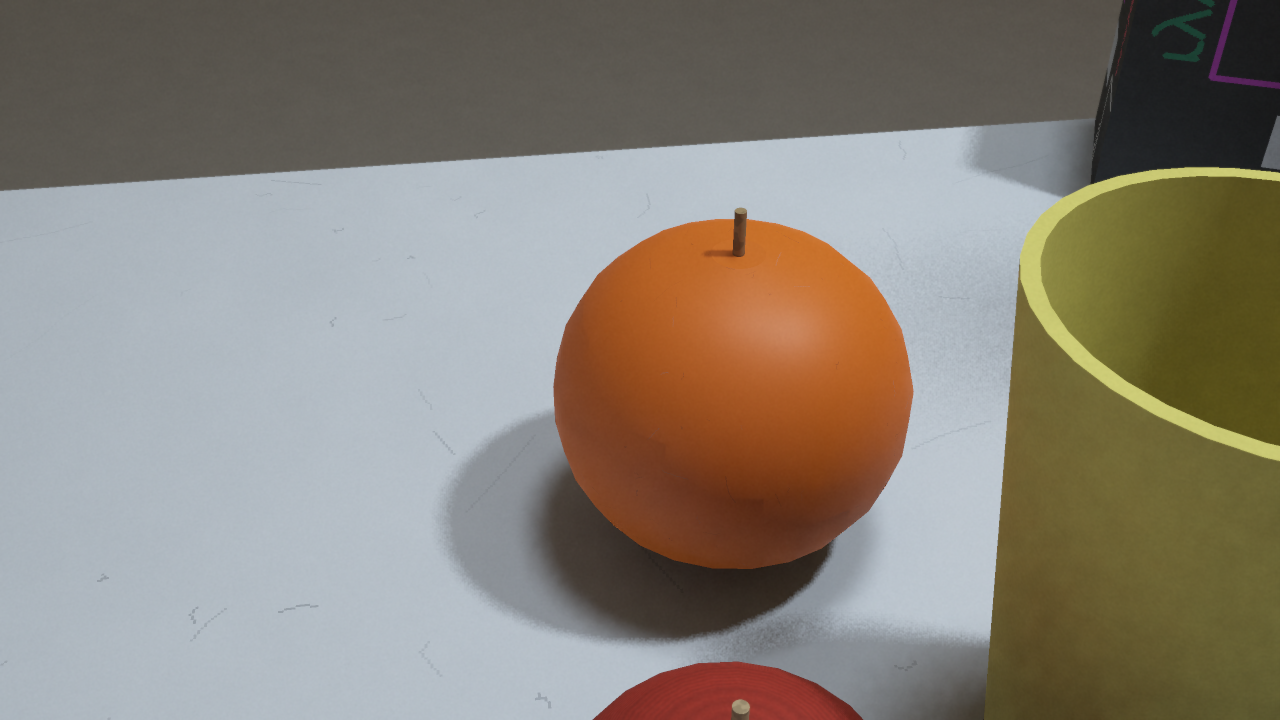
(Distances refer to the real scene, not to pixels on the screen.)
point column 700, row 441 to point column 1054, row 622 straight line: 7.5 centimeters
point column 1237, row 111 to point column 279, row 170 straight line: 180.3 centimeters
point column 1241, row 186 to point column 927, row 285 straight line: 17.1 centimeters
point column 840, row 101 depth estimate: 221.0 centimeters
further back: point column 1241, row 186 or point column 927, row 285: point column 927, row 285
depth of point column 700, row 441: 25.2 centimeters
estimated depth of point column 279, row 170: 202.3 centimeters
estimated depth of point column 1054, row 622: 20.7 centimeters
